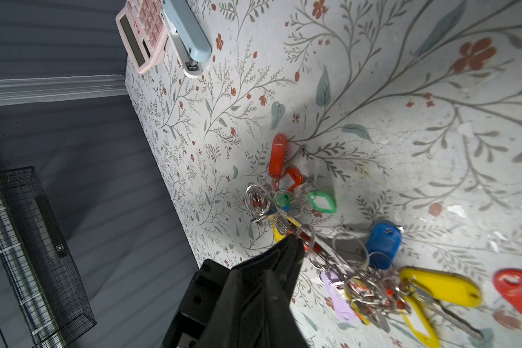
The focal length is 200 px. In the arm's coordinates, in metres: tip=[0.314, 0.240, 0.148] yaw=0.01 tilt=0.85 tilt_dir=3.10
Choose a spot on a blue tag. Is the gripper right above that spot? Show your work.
Blue tag: at (385, 239)
Where the gripper would land: (362, 184)
Offset right in the image ≈ 0.030 m
Offset up in the image ≈ -0.040 m
Image right, in the arm's axes = (cos(yaw), sin(yaw)) = (cos(0.01), sin(0.01)) = (1.000, 0.010)
Image up, in the arm's axes = (-sin(yaw), cos(yaw)) = (-0.010, 1.000)
Move = offset right × image right + offset up × image up = 0.030 × (1.000, 0.010) + (-0.040) × (-0.010, 1.000) = (0.030, -0.040) m
Goal = tip + move = (0.314, 0.240) + (0.030, -0.040) = (0.344, 0.200) m
Length of the move = √(0.030² + (-0.040)²) = 0.050 m
Lined up (within 0.02 m)? 0.050 ≥ 0.02, so no
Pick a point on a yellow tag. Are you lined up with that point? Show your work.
Yellow tag: at (451, 288)
Where the gripper would land: (362, 184)
Offset right in the image ≈ 0.076 m
Offset up in the image ≈ -0.054 m
Image right, in the arm's axes = (cos(yaw), sin(yaw)) = (cos(0.01), sin(0.01)) = (1.000, 0.010)
Image up, in the arm's axes = (-sin(yaw), cos(yaw)) = (-0.010, 1.000)
Move = offset right × image right + offset up × image up = 0.076 × (1.000, 0.010) + (-0.054) × (-0.010, 1.000) = (0.077, -0.053) m
Goal = tip + move = (0.314, 0.240) + (0.077, -0.053) = (0.391, 0.187) m
Length of the move = √(0.077² + (-0.053)²) = 0.093 m
Lined up (within 0.02 m)? 0.093 ≥ 0.02, so no
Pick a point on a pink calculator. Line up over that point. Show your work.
Pink calculator: at (143, 32)
Where the gripper would land: (362, 184)
Offset right in the image ≈ -0.401 m
Offset up in the image ≈ 0.151 m
Image right, in the arm's axes = (cos(yaw), sin(yaw)) = (cos(0.01), sin(0.01)) = (1.000, 0.010)
Image up, in the arm's axes = (-sin(yaw), cos(yaw)) = (-0.010, 1.000)
Move = offset right × image right + offset up × image up = -0.401 × (1.000, 0.010) + 0.151 × (-0.010, 1.000) = (-0.403, 0.147) m
Goal = tip + move = (0.314, 0.240) + (-0.403, 0.147) = (-0.089, 0.387) m
Length of the move = √((-0.403)² + 0.147²) = 0.429 m
Lined up to begin with (within 0.02 m)? 0.429 ≥ 0.02, so no
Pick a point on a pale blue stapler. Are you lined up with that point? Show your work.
Pale blue stapler: at (188, 40)
Where the gripper would land: (362, 184)
Offset right in the image ≈ -0.233 m
Offset up in the image ≈ 0.123 m
Image right, in the arm's axes = (cos(yaw), sin(yaw)) = (cos(0.01), sin(0.01)) = (1.000, 0.010)
Image up, in the arm's axes = (-sin(yaw), cos(yaw)) = (-0.010, 1.000)
Move = offset right × image right + offset up × image up = -0.233 × (1.000, 0.010) + 0.123 × (-0.010, 1.000) = (-0.234, 0.121) m
Goal = tip + move = (0.314, 0.240) + (-0.234, 0.121) = (0.080, 0.361) m
Length of the move = √((-0.234)² + 0.121²) = 0.263 m
Lined up (within 0.02 m)? 0.263 ≥ 0.02, so no
